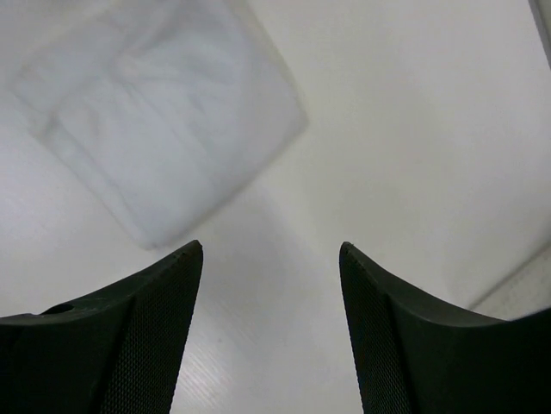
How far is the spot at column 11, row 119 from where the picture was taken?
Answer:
about 26.2 cm
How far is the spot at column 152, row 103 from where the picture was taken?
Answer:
about 28.8 cm
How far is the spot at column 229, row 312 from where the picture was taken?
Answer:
about 34.7 cm
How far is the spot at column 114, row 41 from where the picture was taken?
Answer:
about 27.2 cm
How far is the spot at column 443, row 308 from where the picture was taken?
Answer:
about 7.7 cm
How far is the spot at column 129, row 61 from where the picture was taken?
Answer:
about 27.8 cm
